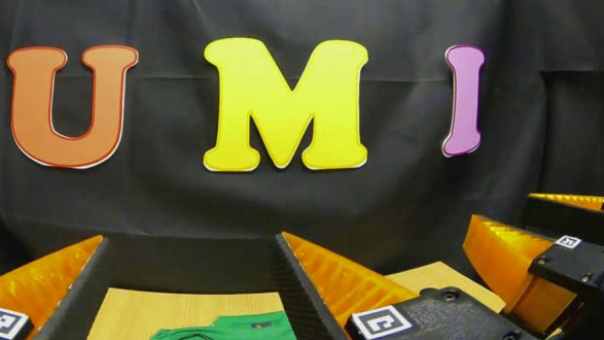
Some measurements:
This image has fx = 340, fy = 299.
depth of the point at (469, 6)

~69.0 centimetres

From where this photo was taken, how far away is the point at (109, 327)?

~52.5 centimetres

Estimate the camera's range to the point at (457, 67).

~68.8 centimetres

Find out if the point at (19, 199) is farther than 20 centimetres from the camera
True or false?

true

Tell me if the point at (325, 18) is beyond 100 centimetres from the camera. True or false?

false

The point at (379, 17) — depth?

~64.7 centimetres

